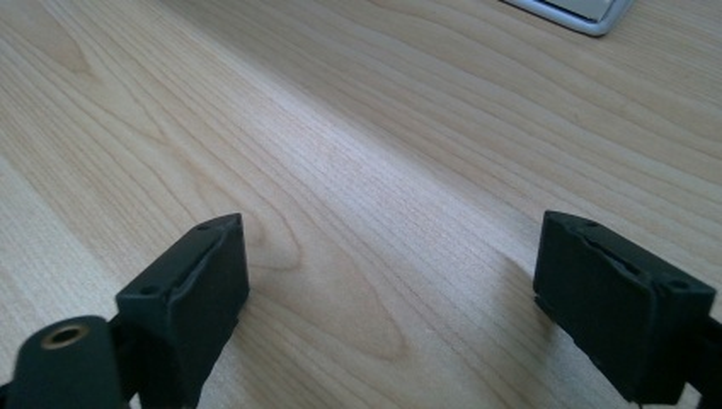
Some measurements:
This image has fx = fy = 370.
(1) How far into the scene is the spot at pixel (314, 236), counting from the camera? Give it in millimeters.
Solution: 110 millimeters
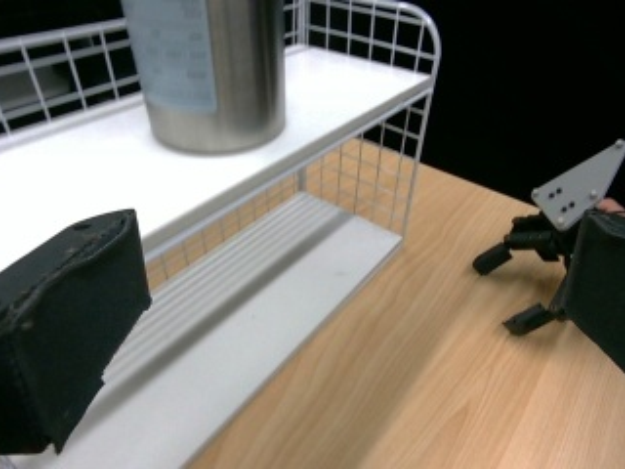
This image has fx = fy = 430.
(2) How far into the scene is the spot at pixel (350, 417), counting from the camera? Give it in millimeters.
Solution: 337 millimeters
